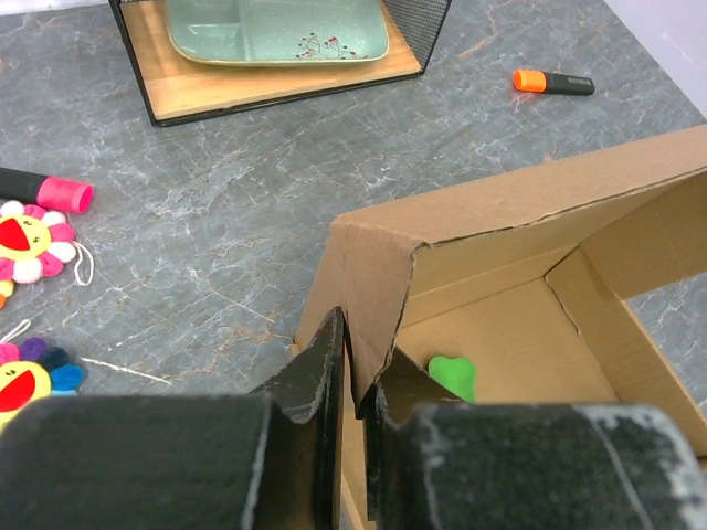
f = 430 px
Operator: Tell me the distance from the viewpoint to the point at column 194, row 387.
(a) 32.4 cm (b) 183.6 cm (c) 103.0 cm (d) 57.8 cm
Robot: a
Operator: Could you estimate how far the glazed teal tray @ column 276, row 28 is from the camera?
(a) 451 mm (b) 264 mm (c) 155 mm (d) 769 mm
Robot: a
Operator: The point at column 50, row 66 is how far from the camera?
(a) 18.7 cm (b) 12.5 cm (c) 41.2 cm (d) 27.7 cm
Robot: c
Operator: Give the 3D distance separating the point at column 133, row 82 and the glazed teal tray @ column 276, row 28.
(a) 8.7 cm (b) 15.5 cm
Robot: b
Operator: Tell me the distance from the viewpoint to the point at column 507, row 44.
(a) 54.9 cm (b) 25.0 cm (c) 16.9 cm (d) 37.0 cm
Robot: a
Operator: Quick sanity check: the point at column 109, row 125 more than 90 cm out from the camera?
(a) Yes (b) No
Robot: b
